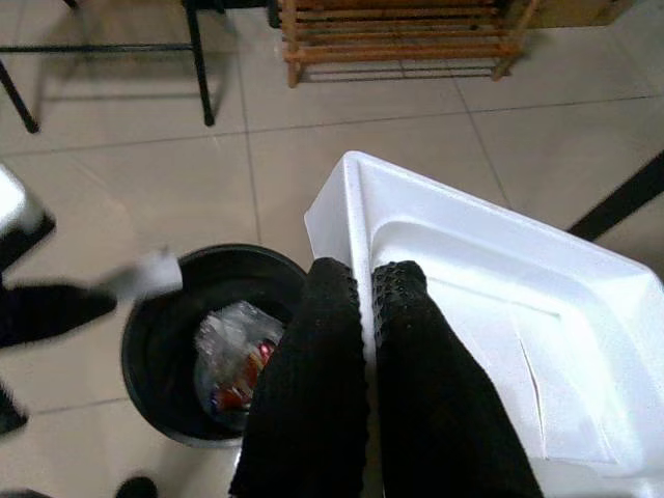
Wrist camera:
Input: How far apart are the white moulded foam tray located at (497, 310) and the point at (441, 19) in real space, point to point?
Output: 1.091 m.
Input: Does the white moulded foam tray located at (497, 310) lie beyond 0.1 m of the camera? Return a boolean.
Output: True
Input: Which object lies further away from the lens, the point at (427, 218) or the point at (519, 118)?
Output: The point at (519, 118).
